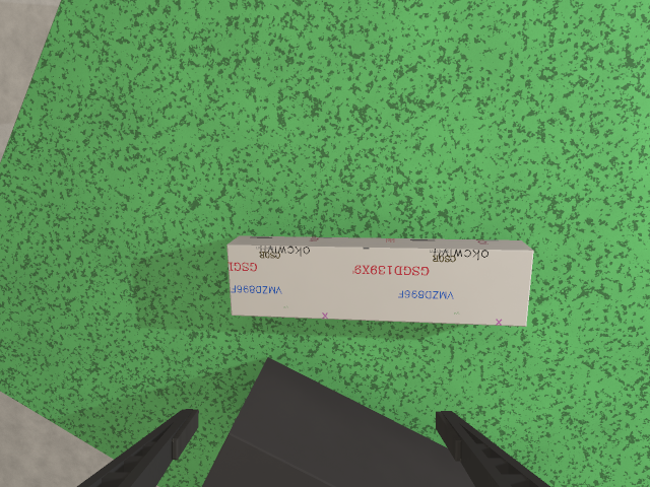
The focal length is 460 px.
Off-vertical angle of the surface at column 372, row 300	90 deg
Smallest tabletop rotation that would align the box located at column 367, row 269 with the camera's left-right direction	1 deg
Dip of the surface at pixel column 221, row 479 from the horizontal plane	0 deg
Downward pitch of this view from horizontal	74 deg
